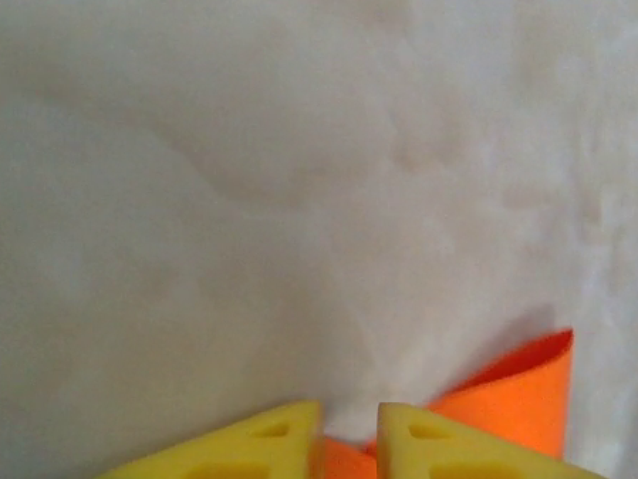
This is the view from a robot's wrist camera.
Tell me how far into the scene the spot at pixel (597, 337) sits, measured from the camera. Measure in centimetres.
Its depth is about 16.7 cm.

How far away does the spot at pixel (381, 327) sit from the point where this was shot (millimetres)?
I'd estimate 103 mm.

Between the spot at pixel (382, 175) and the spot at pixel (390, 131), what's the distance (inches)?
Close to 0.3 in.

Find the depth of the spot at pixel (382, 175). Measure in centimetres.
I'd say 9.6 cm.

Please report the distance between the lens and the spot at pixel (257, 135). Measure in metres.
The spot at pixel (257, 135) sits about 0.079 m away.

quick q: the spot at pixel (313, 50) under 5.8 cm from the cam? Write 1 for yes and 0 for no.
0

